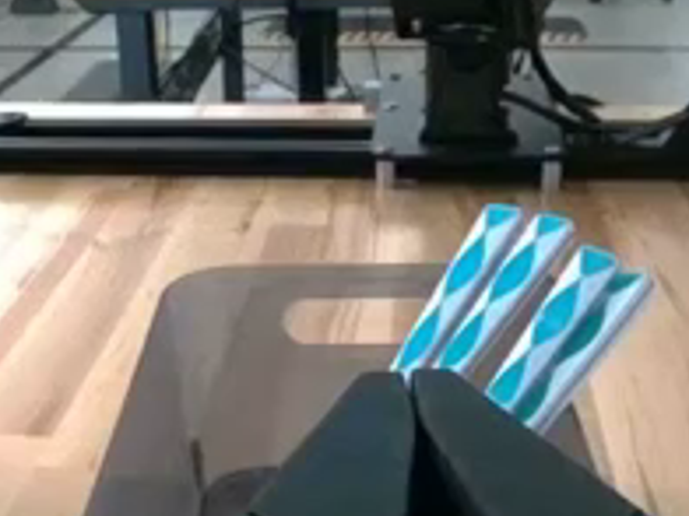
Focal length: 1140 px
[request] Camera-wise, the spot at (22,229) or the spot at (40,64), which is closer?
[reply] the spot at (22,229)
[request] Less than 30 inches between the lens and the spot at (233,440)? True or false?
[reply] true
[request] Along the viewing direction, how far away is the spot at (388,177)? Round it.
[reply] roughly 29 inches
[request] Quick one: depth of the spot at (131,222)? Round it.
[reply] roughly 27 inches
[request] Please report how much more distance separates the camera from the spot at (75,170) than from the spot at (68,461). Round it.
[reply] roughly 13 inches
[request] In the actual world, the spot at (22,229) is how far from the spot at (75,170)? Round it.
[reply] roughly 4 inches
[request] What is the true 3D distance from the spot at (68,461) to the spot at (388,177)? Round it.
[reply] roughly 14 inches
